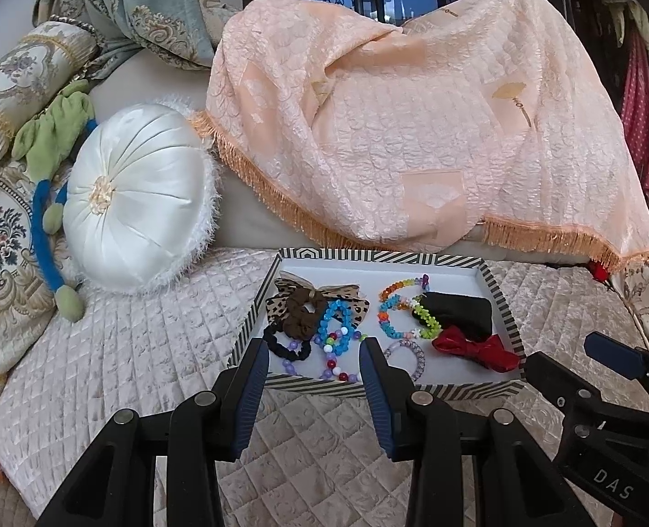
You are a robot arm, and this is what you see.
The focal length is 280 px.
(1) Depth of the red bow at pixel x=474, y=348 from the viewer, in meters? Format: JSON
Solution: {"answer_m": 0.279}
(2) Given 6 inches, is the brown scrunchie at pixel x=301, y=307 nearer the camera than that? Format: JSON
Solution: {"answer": false}
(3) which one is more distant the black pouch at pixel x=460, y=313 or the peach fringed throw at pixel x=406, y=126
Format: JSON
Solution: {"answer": "peach fringed throw"}
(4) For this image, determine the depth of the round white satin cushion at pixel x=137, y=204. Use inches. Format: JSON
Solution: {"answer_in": 14.8}
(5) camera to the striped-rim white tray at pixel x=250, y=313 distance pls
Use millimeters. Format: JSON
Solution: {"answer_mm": 330}
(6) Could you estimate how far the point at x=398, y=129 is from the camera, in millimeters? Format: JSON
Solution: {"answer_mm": 412}
